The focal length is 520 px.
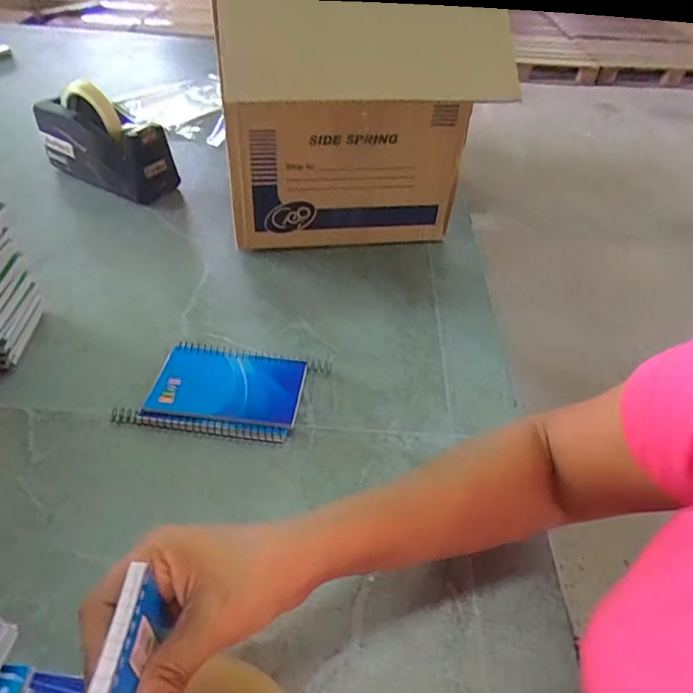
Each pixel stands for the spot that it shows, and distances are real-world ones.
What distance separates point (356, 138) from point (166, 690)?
0.557 meters

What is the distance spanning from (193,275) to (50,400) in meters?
0.223

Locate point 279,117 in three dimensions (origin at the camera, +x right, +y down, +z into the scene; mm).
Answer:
(-69, -236, 537)

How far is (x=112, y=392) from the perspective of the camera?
0.489 meters

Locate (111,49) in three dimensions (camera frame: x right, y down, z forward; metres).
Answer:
(-0.597, -0.753, 1.325)

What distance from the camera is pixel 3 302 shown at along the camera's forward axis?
491 millimetres

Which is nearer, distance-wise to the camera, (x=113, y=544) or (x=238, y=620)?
(x=238, y=620)

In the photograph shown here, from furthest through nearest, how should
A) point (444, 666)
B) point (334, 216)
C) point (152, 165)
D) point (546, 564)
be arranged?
point (152, 165) → point (334, 216) → point (546, 564) → point (444, 666)

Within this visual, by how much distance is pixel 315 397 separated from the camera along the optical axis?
486mm

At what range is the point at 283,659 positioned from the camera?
1.070 ft

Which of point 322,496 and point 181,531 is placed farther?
point 322,496

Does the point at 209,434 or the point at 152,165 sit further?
the point at 152,165

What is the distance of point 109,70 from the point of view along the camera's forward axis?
1.356 m

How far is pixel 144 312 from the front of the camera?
1.847ft

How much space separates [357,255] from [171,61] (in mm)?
1025

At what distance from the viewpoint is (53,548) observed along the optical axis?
1.227ft

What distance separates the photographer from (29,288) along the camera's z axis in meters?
0.533

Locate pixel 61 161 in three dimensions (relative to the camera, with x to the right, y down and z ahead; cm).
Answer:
(-43.2, -28.1, 79.1)

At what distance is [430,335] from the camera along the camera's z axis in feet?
1.837

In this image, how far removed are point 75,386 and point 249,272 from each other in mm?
231

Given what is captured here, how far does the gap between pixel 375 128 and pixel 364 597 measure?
0.450 m

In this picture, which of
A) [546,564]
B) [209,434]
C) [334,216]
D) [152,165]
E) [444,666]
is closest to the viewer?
[444,666]

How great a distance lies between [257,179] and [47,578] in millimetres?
441
